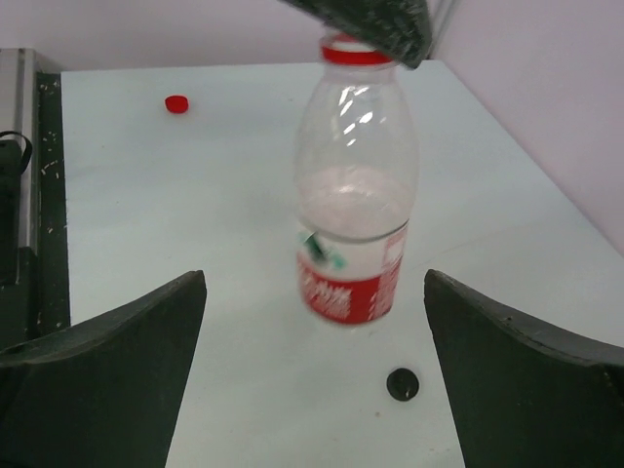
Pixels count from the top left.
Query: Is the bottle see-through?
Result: Yes, the bottle is made of clear material.
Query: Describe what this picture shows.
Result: A clear plastic bottle with a red and white label is held up by its neck above a white table, with a small red object and a small round black object on the table and dark gripper fingers at the bottom.
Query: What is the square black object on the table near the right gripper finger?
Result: It's round, not square.
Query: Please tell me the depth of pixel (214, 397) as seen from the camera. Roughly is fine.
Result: Around 34cm.
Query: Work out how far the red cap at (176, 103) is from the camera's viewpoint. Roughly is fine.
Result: Around 55cm.
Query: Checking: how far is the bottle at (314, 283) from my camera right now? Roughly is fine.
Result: Around 20cm.
